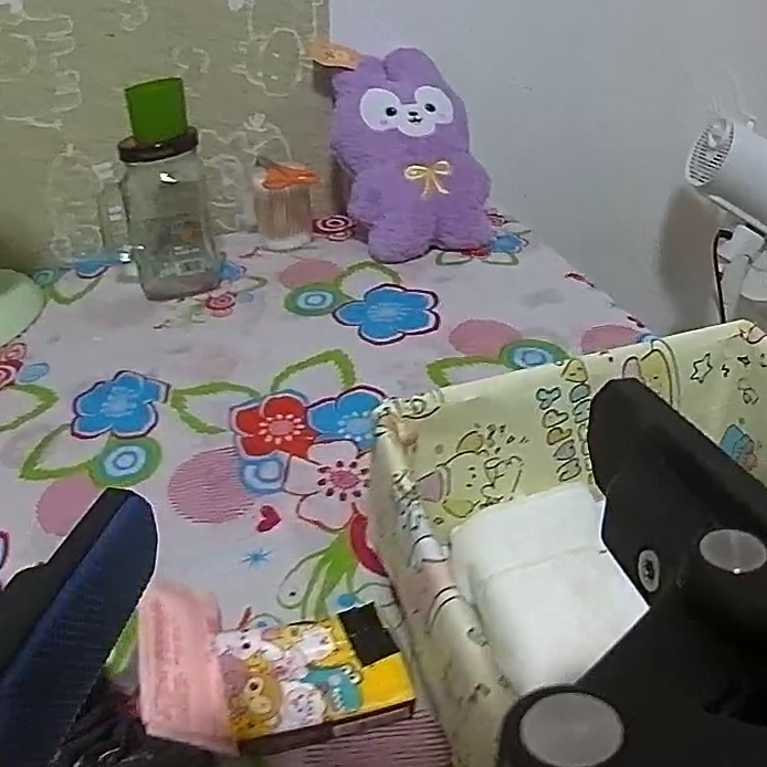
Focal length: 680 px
<question>Tell me if the purple plush rabbit seen at <399, 130> would slide into a 30 centimetres opening without touching the sides.
A) No B) Yes</question>
<answer>B)</answer>
<question>Give the depth of the purple plush rabbit seen at <399, 130> relative to the camera.
A) 129.0 centimetres B) 61.8 centimetres</question>
<answer>B)</answer>
